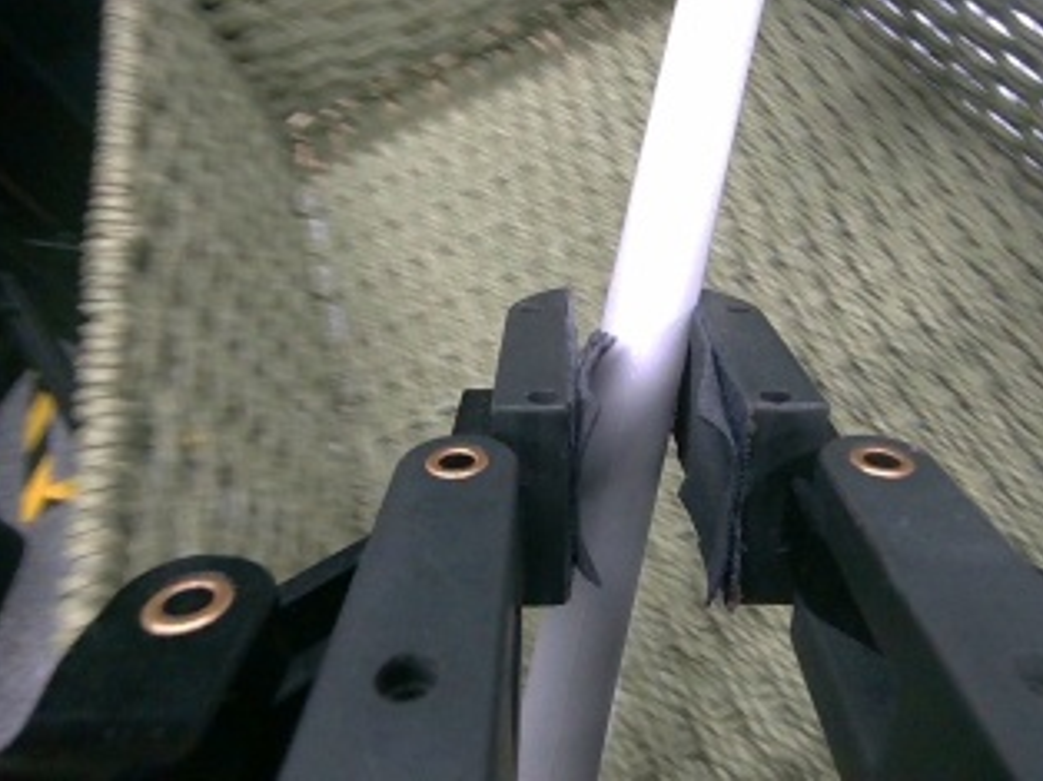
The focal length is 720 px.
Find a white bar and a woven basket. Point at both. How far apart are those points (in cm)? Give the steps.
White bar: at (662, 257), depth ≈ 10.5 cm
Woven basket: at (1004, 224), depth ≈ 24.5 cm
Difference in the image plane ≈ 13.8 cm
Depth difference = 24.5 - 10.5 = 14.0 cm
Straight-line distance = sqrt(difference in the image plane^2 + depth difference^2) = sqrt(13.8^2 + 14.0^2) = 19.7 cm
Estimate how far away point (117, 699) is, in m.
0.052
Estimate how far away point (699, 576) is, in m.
0.212
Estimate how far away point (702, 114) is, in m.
0.108
